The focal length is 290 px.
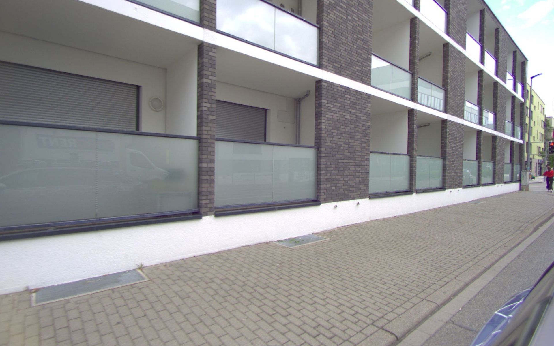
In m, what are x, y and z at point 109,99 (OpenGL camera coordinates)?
(-3.06, 1.26, -5.36)

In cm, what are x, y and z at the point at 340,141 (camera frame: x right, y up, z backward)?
(160, 64, -678)

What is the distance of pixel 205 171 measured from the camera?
458 cm

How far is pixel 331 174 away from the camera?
6.60 meters

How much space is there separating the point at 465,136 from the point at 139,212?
16044mm

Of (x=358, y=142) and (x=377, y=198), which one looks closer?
(x=358, y=142)

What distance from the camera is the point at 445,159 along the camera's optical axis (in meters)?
11.3

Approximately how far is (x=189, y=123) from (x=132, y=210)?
1732mm

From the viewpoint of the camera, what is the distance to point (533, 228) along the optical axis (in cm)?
743

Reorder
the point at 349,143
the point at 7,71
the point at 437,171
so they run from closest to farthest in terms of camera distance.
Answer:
the point at 7,71, the point at 349,143, the point at 437,171

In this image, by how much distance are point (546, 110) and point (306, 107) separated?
79.2 m

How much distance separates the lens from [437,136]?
1235 cm

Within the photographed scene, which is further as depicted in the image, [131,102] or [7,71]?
[131,102]

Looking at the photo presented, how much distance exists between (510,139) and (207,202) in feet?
74.1

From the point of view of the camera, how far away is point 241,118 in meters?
7.28

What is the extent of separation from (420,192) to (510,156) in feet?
48.0

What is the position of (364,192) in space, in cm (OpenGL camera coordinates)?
(236, -56, -744)

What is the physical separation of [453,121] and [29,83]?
13.0 m

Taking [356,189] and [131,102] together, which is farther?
[356,189]

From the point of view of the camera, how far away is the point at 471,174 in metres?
13.2

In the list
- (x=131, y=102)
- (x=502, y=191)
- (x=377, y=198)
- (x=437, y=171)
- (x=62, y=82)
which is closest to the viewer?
(x=62, y=82)

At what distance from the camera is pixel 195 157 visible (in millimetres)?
4635

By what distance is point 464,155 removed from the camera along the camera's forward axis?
1241cm
